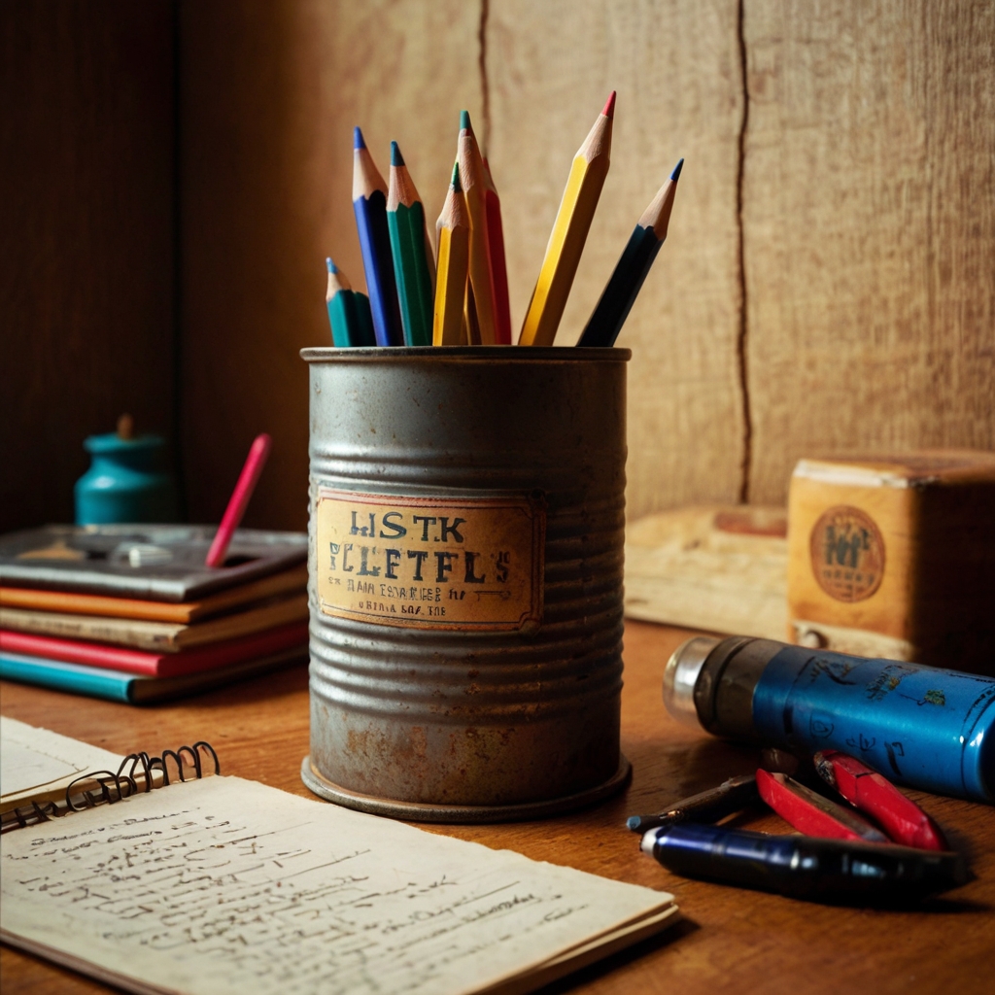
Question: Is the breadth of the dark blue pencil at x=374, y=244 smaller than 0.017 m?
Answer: yes

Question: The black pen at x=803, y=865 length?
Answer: Somewhere around 0.069 m.

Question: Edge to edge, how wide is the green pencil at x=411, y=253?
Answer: My estimate is 0.009 m.

